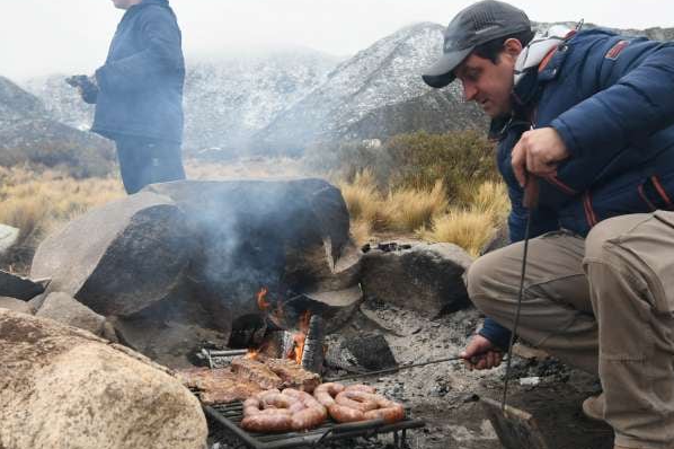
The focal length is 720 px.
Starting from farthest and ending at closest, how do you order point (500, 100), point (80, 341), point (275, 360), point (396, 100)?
1. point (396, 100)
2. point (275, 360)
3. point (500, 100)
4. point (80, 341)

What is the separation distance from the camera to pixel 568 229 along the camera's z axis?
3308mm

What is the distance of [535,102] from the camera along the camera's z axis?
10.3 feet

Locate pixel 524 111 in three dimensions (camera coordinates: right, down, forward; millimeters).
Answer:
(854, -516, 3199)

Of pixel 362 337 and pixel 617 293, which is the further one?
pixel 362 337

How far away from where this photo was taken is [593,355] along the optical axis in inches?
129

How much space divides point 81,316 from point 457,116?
24035 millimetres

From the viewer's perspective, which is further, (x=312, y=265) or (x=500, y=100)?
(x=312, y=265)

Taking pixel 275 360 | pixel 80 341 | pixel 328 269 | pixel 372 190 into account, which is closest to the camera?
pixel 80 341

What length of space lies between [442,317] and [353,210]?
304 cm

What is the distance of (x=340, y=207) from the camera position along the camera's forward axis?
5.45m

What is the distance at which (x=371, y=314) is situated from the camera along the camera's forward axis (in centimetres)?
543

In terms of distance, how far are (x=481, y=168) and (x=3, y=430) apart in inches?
362

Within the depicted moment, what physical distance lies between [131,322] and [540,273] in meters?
2.69

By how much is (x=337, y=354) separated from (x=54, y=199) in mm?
8011

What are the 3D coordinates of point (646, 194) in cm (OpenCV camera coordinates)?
(125, -12, 281)

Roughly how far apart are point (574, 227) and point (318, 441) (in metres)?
1.48

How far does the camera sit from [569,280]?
3.18 meters

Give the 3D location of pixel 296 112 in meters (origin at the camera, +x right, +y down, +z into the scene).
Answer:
(-2.15, -6.10, 39.04)

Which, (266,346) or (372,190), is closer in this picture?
(266,346)

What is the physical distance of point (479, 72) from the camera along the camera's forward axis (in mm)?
3136

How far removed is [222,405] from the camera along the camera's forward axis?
342cm

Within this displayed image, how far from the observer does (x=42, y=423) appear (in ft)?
6.78
